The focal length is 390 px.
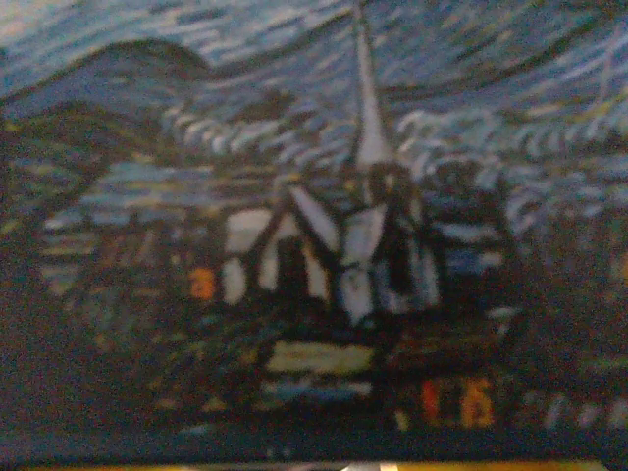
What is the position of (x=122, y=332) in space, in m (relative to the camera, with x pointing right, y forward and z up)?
(-0.016, 0.034, -0.008)

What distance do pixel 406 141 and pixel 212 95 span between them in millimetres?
19

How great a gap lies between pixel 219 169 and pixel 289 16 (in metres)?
0.02

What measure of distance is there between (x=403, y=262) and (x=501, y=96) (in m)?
0.02

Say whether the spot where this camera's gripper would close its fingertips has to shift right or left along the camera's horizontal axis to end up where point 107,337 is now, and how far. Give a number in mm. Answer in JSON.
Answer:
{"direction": "left", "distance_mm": 18}

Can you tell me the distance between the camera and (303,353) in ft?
0.11

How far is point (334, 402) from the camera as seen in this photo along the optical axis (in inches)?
1.26

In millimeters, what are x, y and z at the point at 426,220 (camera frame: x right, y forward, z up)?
(10, 33, 2)

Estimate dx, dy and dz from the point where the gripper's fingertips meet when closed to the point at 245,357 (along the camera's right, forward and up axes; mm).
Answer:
(-6, -61, 24)

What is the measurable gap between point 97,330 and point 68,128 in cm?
2.0

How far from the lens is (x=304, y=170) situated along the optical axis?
3.5 centimetres

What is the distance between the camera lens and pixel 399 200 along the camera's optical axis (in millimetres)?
33

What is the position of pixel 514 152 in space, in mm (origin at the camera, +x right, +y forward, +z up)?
(18, 34, 8)

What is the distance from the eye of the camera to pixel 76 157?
3.7 centimetres

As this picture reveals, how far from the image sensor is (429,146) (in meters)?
0.03

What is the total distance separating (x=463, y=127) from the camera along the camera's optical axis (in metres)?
0.03

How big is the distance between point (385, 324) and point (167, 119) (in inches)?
1.10

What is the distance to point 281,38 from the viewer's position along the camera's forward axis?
0.126 feet

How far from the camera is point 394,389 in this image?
1.27 inches

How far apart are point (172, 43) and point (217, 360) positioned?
0.103ft

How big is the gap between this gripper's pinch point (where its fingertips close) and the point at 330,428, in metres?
0.06
